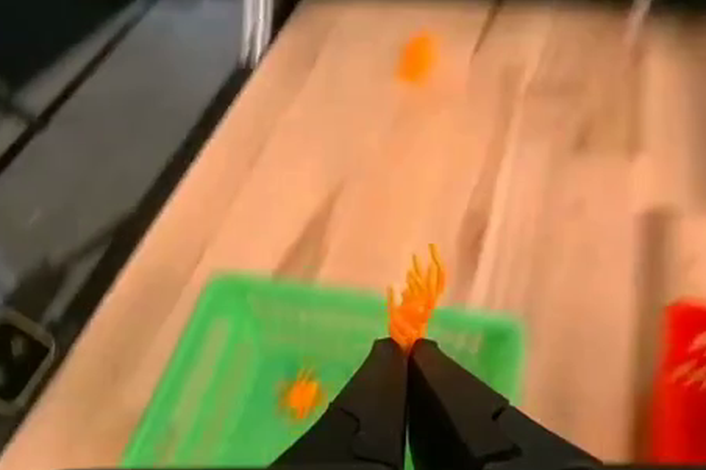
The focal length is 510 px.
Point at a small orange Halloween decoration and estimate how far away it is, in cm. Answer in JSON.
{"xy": [302, 397], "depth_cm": 26.6}
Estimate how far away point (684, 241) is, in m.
0.29
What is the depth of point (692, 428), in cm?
23.1
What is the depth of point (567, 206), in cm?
32.1
